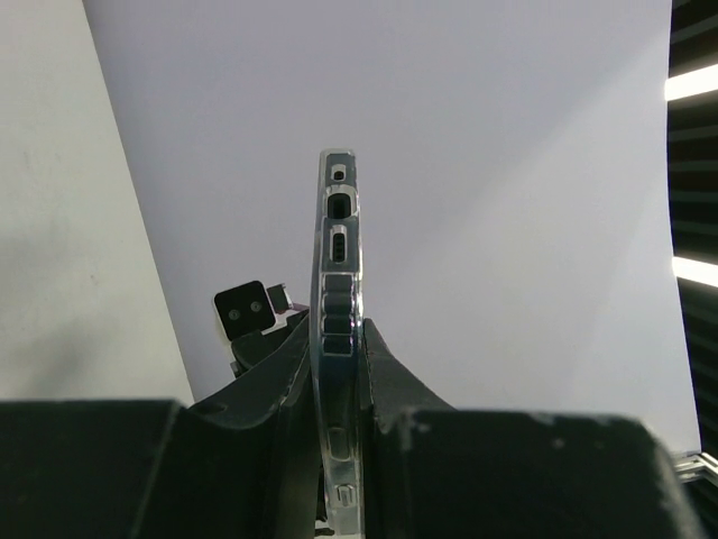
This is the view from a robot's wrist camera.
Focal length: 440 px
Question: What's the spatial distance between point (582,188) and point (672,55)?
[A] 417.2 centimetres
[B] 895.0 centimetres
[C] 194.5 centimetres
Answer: [C] 194.5 centimetres

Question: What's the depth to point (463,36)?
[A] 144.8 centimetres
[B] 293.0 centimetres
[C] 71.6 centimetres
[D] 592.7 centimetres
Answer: [C] 71.6 centimetres

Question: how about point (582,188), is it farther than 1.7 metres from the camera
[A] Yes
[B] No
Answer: [B] No

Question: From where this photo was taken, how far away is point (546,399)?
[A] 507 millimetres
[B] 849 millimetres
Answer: [B] 849 millimetres

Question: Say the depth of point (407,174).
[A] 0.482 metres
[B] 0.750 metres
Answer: [B] 0.750 metres

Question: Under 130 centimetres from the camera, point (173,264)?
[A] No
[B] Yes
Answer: [B] Yes

